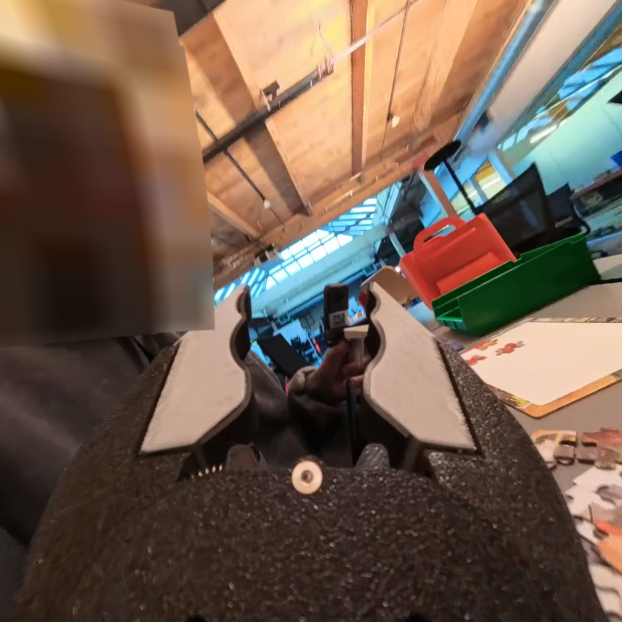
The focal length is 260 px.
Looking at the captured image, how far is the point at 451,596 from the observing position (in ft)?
0.12

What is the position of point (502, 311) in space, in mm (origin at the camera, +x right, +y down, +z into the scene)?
(422, 2, 575)

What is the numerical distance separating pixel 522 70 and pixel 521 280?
17.881 feet

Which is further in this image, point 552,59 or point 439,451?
point 552,59

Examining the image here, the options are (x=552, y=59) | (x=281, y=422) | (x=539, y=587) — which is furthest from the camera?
(x=552, y=59)

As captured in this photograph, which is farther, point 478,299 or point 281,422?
point 478,299

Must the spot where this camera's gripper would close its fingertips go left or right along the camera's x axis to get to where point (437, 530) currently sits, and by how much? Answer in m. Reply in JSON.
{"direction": "right", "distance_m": 0.022}

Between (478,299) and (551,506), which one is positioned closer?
(551,506)

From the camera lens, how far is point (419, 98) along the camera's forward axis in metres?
4.25

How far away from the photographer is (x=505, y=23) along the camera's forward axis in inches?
143.73

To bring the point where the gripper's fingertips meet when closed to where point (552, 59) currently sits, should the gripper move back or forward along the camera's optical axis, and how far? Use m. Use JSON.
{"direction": "forward", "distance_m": 3.315}

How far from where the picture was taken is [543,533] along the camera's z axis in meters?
0.05

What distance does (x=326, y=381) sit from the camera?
0.46 m

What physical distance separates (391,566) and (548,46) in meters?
5.78

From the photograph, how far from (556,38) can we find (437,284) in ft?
16.17

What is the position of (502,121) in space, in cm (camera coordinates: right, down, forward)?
(331.6, -328.8, 452.3)

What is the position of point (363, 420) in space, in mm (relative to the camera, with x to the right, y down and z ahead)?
(15, 32, 76)

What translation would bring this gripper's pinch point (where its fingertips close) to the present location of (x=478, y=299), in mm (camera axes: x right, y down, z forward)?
(372, -10, 425)

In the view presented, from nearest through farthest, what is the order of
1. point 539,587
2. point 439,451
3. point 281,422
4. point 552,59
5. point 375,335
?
point 539,587
point 439,451
point 375,335
point 281,422
point 552,59

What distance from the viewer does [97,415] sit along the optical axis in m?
0.25

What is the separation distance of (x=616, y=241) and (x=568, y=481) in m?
5.09

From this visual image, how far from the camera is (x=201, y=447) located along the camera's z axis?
6.2cm

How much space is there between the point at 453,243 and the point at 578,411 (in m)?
0.72

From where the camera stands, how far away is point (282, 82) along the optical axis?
2851 mm

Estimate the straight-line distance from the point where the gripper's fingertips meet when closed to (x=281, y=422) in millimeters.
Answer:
345

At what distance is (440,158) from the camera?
278.3 centimetres

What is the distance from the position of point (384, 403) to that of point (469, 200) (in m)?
3.28
